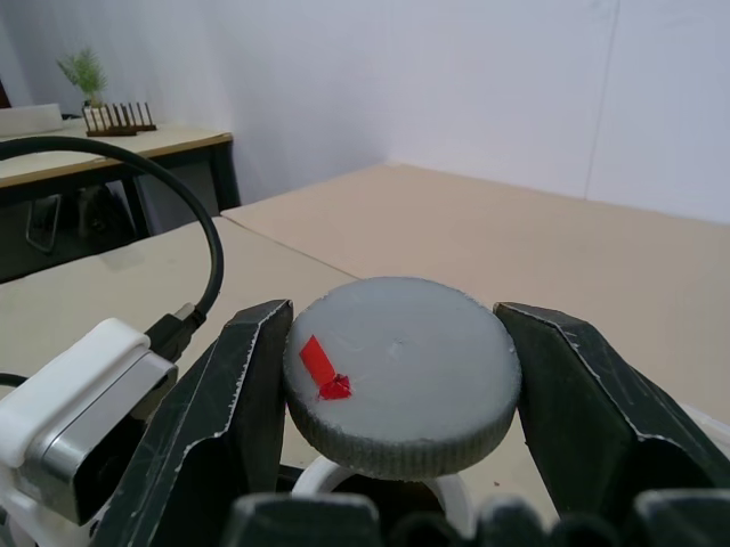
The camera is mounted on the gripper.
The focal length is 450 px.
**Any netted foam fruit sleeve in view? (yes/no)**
No.

**How far back from the lens is the round grey lid, in millimeters? Number only.**
82

**Find the distance between point (130,359) and the camera. Answer in millimeters. Number only.**
123

